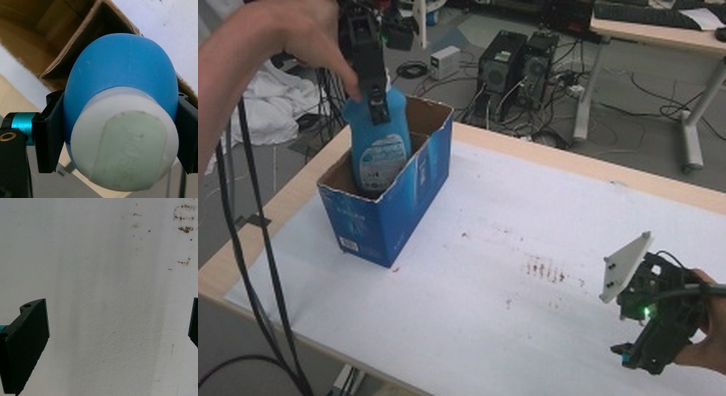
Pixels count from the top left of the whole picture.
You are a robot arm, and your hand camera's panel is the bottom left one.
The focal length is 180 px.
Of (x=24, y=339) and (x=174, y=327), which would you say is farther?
(x=174, y=327)

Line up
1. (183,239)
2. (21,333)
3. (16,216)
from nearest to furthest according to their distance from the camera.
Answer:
(21,333)
(16,216)
(183,239)

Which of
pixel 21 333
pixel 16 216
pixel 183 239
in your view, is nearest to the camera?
pixel 21 333

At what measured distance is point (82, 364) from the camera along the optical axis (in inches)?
7.29

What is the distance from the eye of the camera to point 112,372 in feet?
0.63

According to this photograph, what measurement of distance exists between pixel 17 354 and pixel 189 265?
18.1cm

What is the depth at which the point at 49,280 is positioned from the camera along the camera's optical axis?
0.17m

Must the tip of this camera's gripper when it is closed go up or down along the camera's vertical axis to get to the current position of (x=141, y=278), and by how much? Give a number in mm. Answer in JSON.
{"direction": "up", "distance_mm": 25}

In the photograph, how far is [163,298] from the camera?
0.616ft

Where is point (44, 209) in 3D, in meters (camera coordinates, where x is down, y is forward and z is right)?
(-0.077, 0.158, -0.049)

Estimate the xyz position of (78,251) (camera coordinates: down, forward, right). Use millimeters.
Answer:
(-43, 168, -19)

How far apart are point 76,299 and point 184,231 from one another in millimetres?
128

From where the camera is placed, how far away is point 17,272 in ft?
0.53

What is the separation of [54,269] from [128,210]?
0.09 m

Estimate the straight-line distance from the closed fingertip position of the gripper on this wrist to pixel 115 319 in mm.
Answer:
73

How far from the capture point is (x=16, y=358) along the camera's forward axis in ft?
0.22

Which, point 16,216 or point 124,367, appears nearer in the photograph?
point 16,216

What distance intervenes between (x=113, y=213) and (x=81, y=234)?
1.44 inches

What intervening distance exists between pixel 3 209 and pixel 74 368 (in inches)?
6.41

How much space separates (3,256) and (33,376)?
119mm

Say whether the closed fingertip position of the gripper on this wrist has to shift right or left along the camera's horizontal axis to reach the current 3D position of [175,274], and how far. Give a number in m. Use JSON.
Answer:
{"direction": "right", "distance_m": 0.070}

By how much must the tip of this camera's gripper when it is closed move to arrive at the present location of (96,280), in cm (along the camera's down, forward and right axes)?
(-2.2, 6.2, -1.1)

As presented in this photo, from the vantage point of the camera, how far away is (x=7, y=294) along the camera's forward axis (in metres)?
0.16

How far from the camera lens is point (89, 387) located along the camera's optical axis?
0.624ft

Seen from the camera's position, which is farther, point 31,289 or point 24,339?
point 31,289

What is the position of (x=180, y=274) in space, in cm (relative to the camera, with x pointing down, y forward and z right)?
(-2.4, 18.7, 8.5)

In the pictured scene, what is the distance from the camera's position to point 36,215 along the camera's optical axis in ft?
0.52
